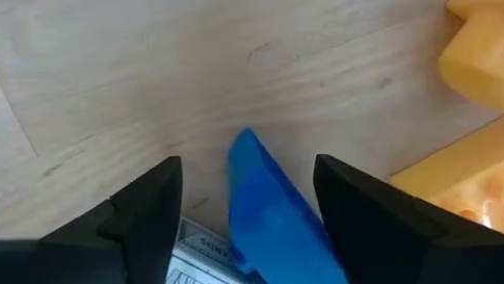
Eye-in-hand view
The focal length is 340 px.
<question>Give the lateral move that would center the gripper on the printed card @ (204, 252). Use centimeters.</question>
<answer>1.4 cm to the left</answer>
